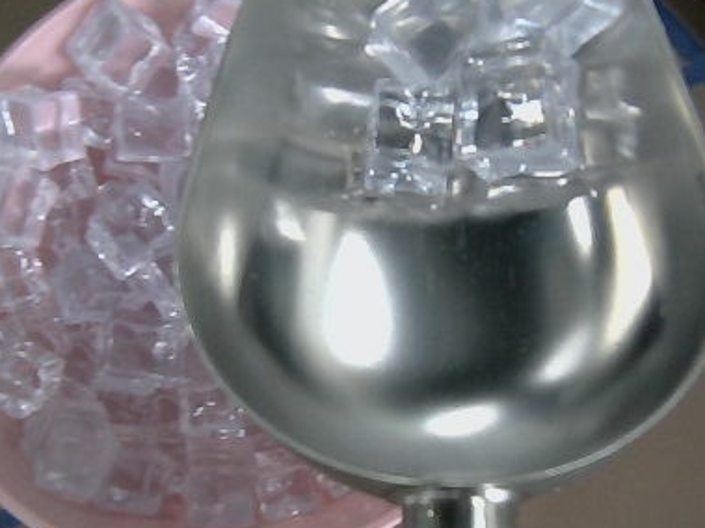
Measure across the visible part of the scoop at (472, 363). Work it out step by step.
Actual size ≈ 7.9 cm
Edges: (207, 355), (696, 371)
Size in pixels = √((696 − 207)² + (371 − 355)²) = 489 px
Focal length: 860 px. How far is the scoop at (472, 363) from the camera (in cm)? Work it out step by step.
Distance = focal length × actual size ÷ size in pixels = 860 × 7.9 ÷ 489 = 13.9 cm
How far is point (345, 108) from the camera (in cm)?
14.0
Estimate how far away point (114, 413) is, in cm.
28.5
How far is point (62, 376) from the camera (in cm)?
28.7
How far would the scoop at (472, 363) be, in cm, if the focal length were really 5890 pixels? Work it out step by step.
Distance = focal length × actual size ÷ size in pixels = 5890 × 7.9 ÷ 489 = 95.2 cm
